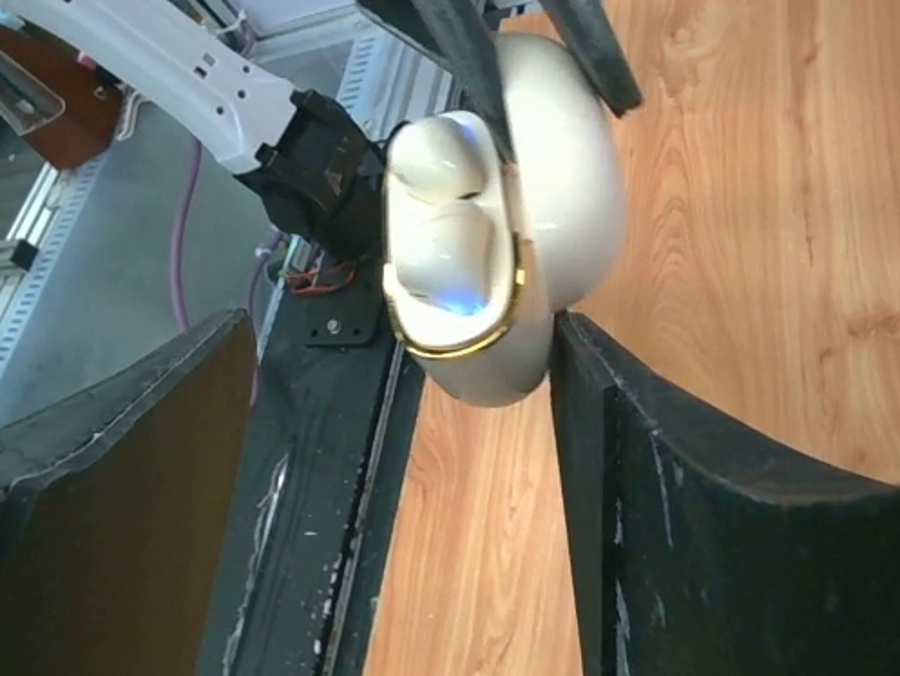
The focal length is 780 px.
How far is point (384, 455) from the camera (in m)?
0.539
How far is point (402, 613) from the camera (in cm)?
47.1
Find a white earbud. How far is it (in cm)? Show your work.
Position in the image: (433, 158)
Edge pixels: (397, 177), (474, 145)
Apparent size = √((474 - 397)² + (177 - 145)²) = 83 px
Physical size ≈ 1.5 cm
Distance from the camera = focal length × physical size / apparent size = 780 × 1.5 / 83 = 14.1 cm
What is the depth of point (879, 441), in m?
0.402
